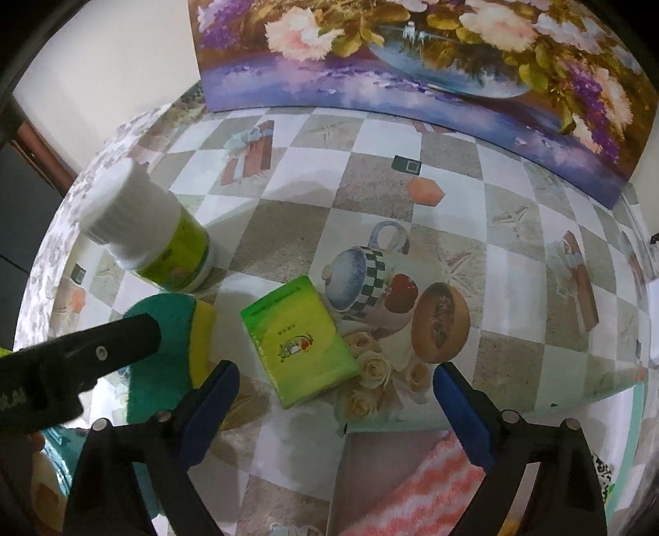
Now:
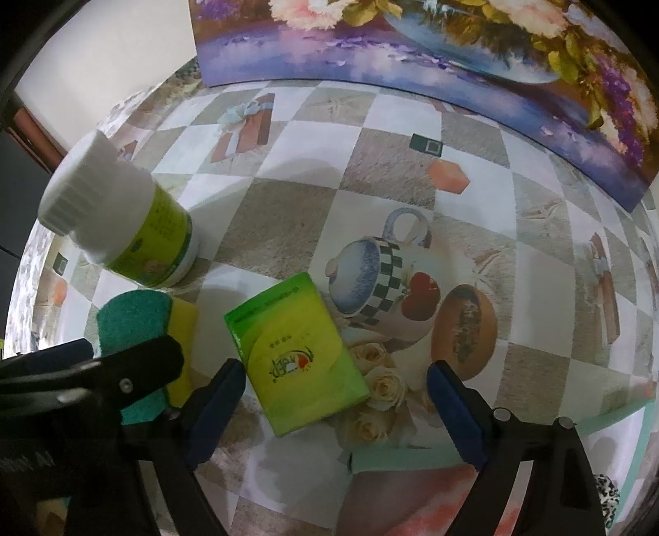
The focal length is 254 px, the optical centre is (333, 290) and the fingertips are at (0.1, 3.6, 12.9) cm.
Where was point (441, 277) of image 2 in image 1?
[418, 277]
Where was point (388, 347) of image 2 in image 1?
[375, 335]
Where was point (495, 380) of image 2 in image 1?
[471, 362]
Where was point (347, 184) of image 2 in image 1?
[338, 203]
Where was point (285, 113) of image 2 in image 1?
[284, 140]
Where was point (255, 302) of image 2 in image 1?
[266, 299]
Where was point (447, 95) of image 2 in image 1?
[427, 116]
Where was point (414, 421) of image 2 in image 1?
[400, 398]
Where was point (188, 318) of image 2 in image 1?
[208, 316]
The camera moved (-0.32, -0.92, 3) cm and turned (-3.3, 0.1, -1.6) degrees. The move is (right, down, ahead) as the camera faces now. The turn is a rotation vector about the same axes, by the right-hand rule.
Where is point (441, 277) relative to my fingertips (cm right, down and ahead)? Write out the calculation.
In image 1: (418, 277)
Lens distortion: too large to triangulate
Depth by eye ≈ 13.0 cm
Right of the camera ≈ 5.9 cm
Down from the camera ≈ -0.7 cm
From the fingertips = (right, down, depth) - fingertips = (5.9, -0.7, 13.0) - (0.1, 3.6, 12.9) = (5.8, -4.3, 0.1) cm
Between the fingers? no
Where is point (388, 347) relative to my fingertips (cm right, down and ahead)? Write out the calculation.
In image 1: (375, 335)
Lens distortion: small
Corrected for the turn = (375, 335) rotated by (3.3, -0.1, 1.6) degrees = (373, 321)
Parallax in y = 321 - 347 = -26 px
Pixels from centre = 321 - 290 = 31 px
Depth = (focal length · move down - pixels from centre · move ahead) / parallax = (254 · (-0.92) - 31 · 3) / (-26) = (-233.68 - 93) / (-26) = -326.68 / (-26) = 12.6 cm
Right of the camera = (x - centre x) · depth / focal length = (388 - 333) · 12.6 / 254 = 2.7 cm
Down from the camera = (y - centre y) · depth / focal length = (347 - 290) · 12.6 / 254 = 2.8 cm
From the fingertips = (right, down, depth) - fingertips = (2.7, 2.8, 12.6) - (0.1, 3.6, 12.9) = (2.6, -0.8, -0.3) cm
Between the fingers? maybe
